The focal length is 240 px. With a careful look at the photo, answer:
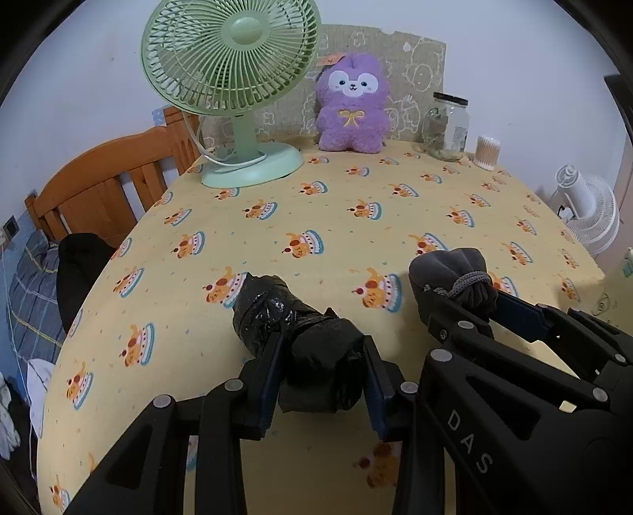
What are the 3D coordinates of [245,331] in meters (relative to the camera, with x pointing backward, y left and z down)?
(-0.130, 0.041, 0.030)

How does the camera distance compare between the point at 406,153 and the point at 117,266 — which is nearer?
the point at 117,266

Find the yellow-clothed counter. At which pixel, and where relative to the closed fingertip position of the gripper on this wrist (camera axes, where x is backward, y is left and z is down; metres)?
(356, 214), offset (-0.122, -0.040, -0.102)

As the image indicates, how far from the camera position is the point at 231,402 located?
0.064 meters

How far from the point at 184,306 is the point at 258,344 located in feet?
0.287

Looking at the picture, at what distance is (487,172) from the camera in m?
0.385

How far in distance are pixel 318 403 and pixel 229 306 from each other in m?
0.108

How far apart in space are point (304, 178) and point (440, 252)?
0.243m

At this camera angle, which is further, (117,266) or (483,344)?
(117,266)

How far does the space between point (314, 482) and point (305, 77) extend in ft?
1.976

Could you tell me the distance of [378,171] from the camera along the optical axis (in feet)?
1.113

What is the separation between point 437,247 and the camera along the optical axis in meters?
0.213

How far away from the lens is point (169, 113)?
1.209ft

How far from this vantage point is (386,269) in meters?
0.193

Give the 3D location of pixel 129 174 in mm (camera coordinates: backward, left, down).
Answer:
(-474, 523, -282)

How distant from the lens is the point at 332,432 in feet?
0.363

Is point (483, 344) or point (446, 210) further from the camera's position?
point (446, 210)

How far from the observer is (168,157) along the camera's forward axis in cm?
45.5
